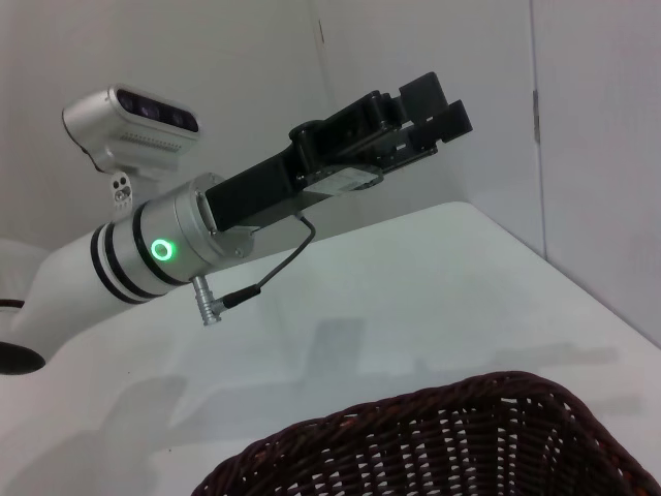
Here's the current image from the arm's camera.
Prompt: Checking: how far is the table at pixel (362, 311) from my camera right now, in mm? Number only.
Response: 592

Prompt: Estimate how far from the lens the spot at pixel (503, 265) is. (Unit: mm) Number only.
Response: 613

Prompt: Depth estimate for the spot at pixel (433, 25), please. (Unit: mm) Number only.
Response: 670

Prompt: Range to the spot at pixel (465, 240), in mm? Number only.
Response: 675

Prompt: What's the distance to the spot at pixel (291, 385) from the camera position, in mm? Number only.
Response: 518

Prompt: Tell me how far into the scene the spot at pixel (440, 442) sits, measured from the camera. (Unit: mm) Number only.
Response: 371

